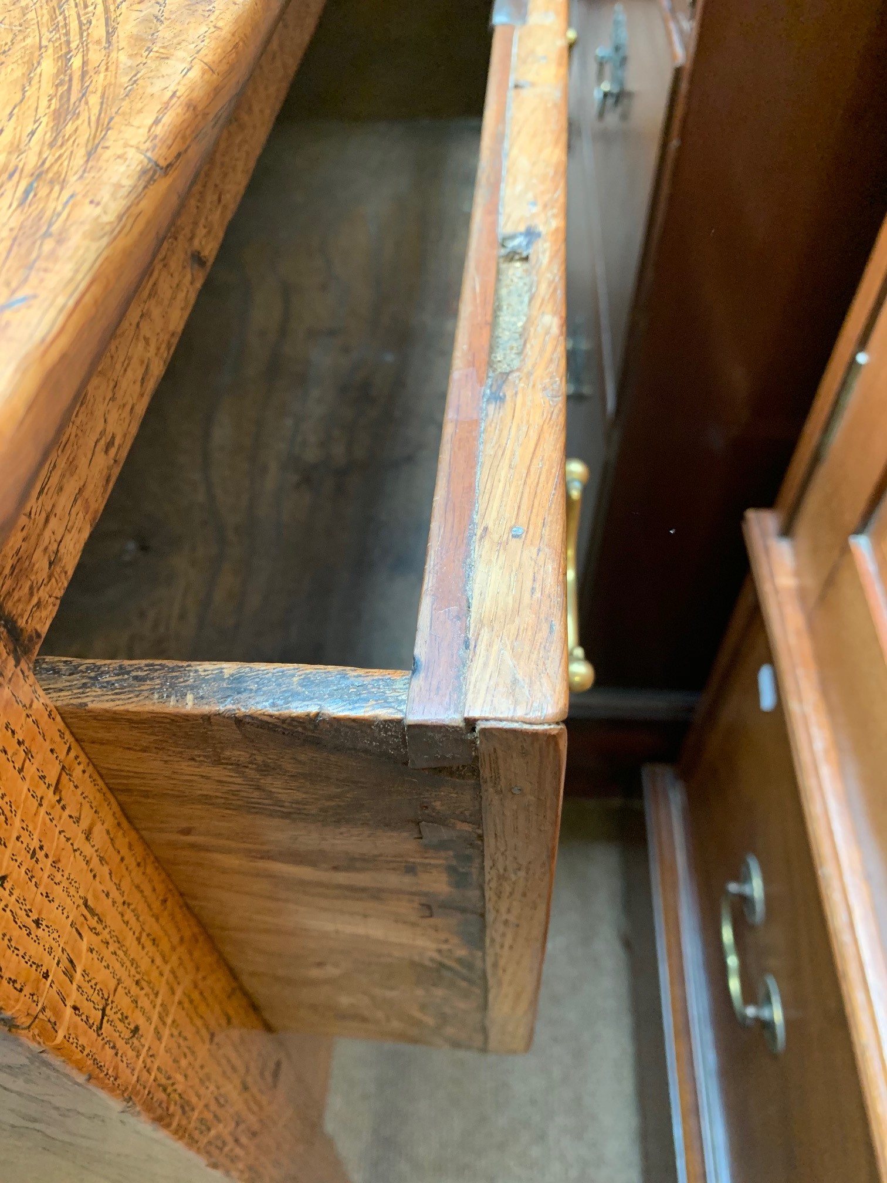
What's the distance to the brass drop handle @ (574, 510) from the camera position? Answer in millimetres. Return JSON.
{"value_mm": 428}

